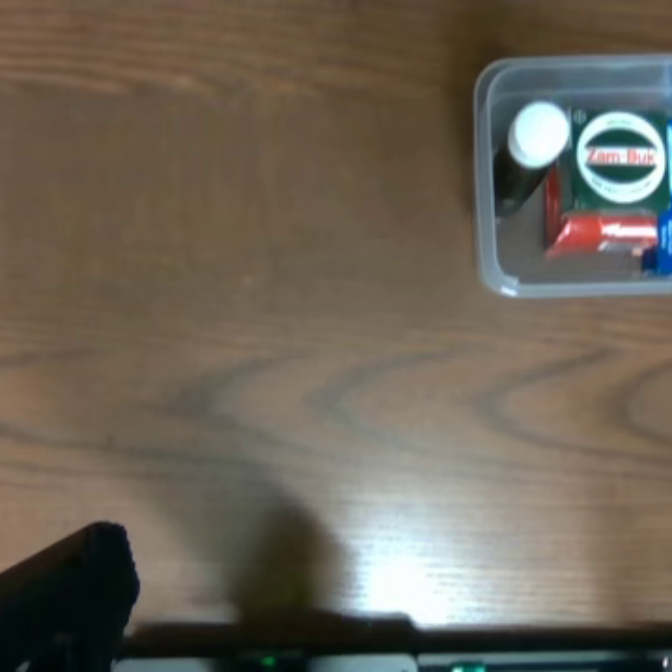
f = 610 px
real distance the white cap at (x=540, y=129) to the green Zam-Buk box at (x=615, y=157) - 0.077 m
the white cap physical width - 0.029 m
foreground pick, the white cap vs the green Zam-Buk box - the white cap
